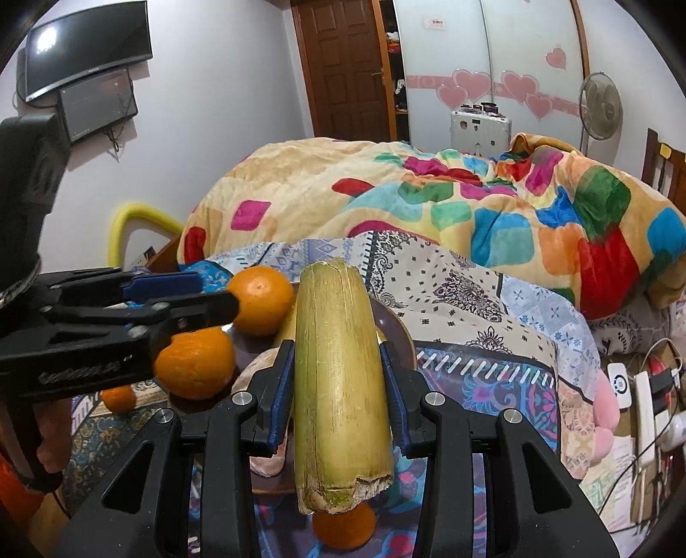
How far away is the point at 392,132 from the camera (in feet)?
5.416

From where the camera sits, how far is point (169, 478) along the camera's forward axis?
0.044 m

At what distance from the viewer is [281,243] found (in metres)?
0.451

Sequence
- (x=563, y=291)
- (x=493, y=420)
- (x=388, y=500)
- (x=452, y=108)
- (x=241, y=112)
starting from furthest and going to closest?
(x=241, y=112)
(x=452, y=108)
(x=563, y=291)
(x=388, y=500)
(x=493, y=420)

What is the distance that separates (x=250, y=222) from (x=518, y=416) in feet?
1.809

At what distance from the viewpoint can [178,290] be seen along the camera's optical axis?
157 mm

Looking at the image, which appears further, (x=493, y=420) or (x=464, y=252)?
(x=464, y=252)

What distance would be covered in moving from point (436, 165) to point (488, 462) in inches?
33.62

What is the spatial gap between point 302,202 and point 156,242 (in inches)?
43.11

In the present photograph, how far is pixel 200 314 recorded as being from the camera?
4.44 inches

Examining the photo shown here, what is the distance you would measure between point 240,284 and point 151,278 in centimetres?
8.4

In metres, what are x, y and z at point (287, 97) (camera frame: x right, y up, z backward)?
(-0.450, 1.784, -2.042)

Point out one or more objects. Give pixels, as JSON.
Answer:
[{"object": "small orange", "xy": [343, 526]}]

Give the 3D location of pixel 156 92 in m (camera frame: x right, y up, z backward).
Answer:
(-0.958, 1.029, -0.887)

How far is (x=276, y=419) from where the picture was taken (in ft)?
0.237

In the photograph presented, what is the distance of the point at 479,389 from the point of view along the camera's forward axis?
0.532ft

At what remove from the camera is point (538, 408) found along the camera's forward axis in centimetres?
13.3

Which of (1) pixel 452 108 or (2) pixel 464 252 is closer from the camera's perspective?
(2) pixel 464 252
